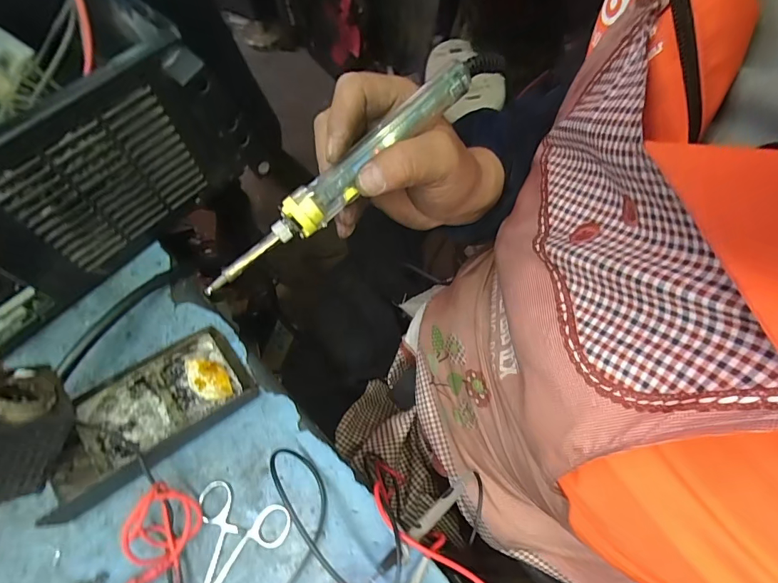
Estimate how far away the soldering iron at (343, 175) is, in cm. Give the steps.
Edge pixels: (205, 294), (496, 54)
Real span across the view ≈ 23.9 cm
Span in pixels = √((496 - 205)² + (294 - 54)²) = 377 px
Focal length ≈ 420 px
Distance from the camera = focal length × real span / span in pixels = 420 × 23.9 / 377 = 26.6 cm
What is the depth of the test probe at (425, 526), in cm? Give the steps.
Edge pixels: (373, 486), (466, 485)
Real span across the view ≈ 7.0 cm
Span in pixels = √((466 - 373)² + (486 - 485)²) = 93 px
Distance from the camera = focal length × real span / span in pixels = 420 × 7.0 / 93 = 31.6 cm
